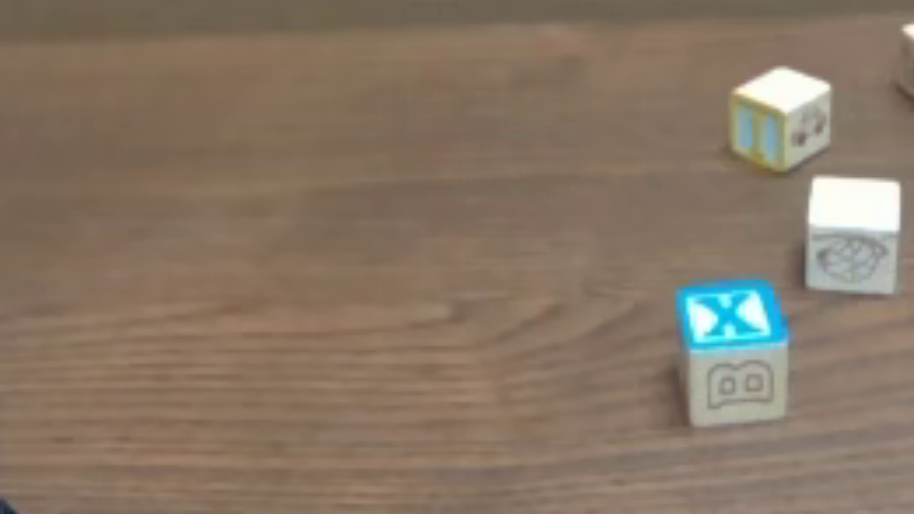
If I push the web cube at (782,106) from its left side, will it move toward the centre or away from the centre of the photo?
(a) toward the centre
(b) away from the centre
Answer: b
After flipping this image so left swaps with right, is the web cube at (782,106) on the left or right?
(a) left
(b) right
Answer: a
